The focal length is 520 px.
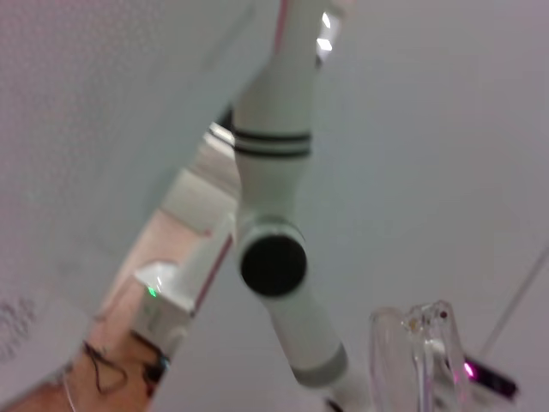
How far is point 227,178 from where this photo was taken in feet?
16.105

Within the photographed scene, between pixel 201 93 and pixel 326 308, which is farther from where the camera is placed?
pixel 326 308

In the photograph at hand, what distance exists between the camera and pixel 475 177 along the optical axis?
70.4 cm

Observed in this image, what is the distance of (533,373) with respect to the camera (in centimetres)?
69.3

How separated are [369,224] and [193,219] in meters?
2.860

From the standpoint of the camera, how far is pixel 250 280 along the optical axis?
43.0 centimetres

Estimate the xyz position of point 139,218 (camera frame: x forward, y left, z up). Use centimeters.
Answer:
(28.8, 7.8, -0.6)

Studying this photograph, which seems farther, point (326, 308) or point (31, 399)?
point (31, 399)

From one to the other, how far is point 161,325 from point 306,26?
177.0 cm

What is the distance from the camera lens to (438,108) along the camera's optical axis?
71.2 cm

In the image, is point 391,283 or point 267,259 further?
point 391,283

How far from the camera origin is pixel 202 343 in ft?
2.669

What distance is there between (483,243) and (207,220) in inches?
119.97

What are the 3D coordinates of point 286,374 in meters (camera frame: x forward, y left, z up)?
(0.777, -0.010, -0.248)

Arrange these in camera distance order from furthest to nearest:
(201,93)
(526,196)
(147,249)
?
(147,249) → (526,196) → (201,93)

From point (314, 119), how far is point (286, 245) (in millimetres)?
361

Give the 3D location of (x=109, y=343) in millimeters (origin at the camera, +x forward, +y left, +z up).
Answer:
(1926, 629, -498)

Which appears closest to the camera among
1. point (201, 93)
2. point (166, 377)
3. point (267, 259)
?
point (201, 93)

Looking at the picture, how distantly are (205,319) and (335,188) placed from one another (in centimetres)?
28.9

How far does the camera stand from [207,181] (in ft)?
14.775

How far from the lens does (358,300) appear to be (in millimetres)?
745

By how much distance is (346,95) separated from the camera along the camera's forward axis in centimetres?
73.6

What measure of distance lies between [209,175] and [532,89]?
163.26 inches
